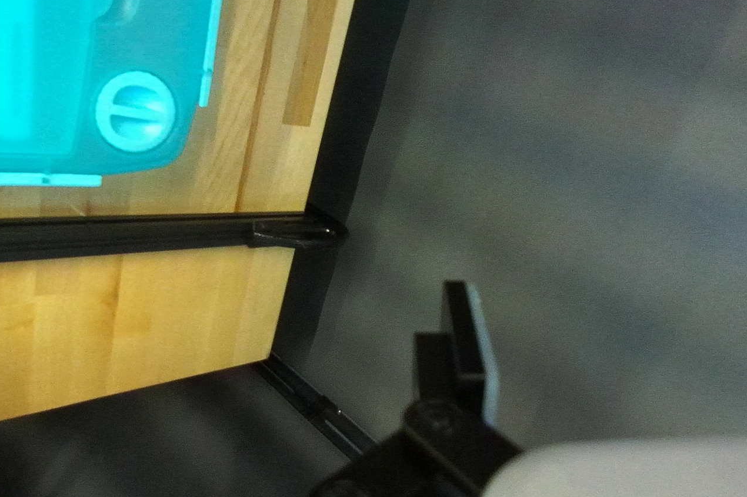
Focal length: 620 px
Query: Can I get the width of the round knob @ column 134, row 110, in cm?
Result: The round knob @ column 134, row 110: about 4.0 centimetres.
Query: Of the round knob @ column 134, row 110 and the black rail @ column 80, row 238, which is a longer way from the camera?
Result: The black rail lies farther out.
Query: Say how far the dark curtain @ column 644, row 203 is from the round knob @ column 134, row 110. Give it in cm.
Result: Estimated: 38.5 centimetres.
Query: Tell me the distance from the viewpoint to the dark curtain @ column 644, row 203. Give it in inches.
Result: That's 19.8 inches.
